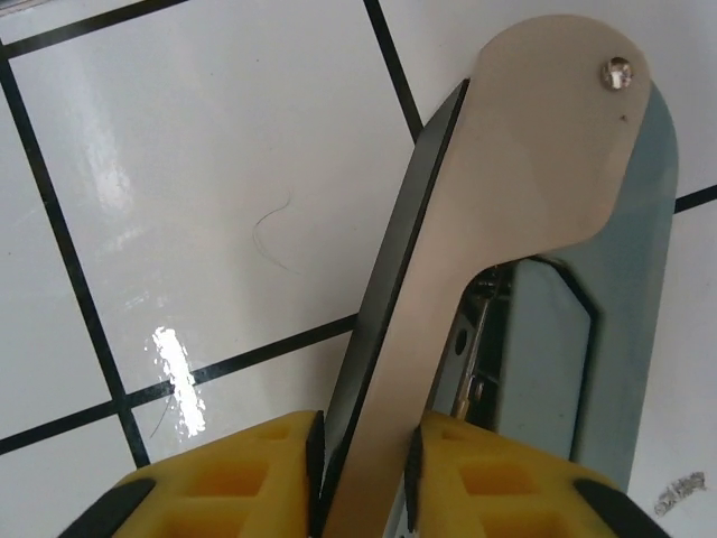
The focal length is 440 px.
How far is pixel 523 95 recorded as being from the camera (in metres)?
0.083

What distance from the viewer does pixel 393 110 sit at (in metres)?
0.121

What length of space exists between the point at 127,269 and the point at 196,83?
2.11 inches

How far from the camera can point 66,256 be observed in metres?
0.118

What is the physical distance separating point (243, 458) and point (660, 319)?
0.116 m

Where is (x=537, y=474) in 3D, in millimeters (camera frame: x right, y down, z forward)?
(28, 31, 67)

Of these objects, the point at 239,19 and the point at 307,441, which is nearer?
the point at 307,441

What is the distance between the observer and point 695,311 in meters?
0.123

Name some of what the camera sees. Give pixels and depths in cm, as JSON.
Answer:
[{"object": "table", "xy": [202, 168], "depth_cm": 11.9}]

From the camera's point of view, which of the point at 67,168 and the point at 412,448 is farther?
the point at 67,168

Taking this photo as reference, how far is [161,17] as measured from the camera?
119 millimetres

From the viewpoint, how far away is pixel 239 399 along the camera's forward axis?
11.8 centimetres

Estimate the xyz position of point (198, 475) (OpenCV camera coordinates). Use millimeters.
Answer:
(-24, 31, 68)

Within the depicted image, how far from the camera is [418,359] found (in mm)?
79

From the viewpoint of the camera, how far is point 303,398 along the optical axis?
0.119 metres

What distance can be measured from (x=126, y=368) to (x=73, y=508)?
4.0 cm

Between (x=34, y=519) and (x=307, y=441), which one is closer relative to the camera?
(x=307, y=441)

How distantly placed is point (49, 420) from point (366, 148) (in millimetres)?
112
